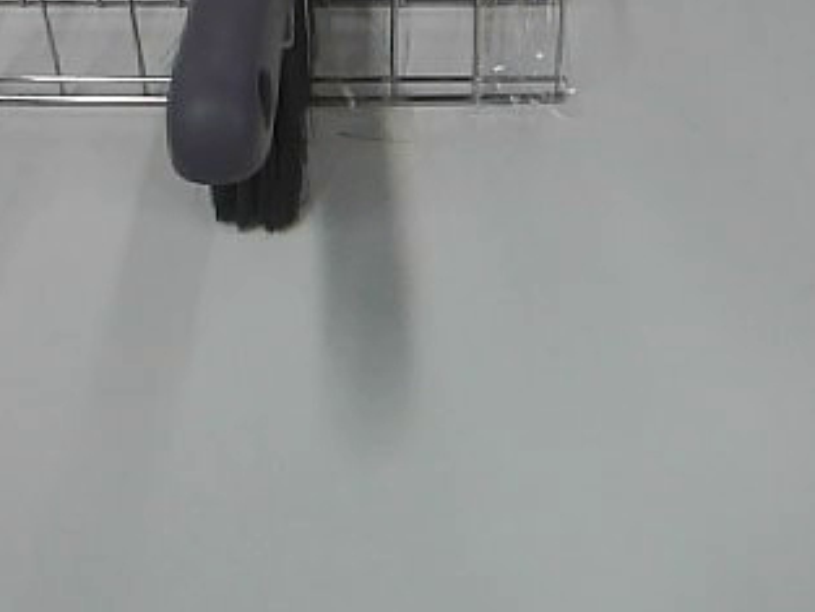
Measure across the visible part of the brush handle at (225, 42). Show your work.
Real size ≈ 2.8 cm
Edges: (182, 34), (279, 52)
Size in pixels = sqrt((279 - 182)^2 + (52 - 34)^2) = 99 px
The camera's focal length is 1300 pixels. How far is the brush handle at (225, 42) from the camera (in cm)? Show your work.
Depth = focal length * real size / size in pixels = 1300 * 2.8 / 99 = 36.8 cm
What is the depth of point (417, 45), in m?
0.607
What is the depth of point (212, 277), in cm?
50.8
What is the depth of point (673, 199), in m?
0.536
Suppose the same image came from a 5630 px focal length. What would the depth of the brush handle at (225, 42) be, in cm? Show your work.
Depth = focal length * real size / size in pixels = 5630 * 2.8 / 99 = 159.2 cm
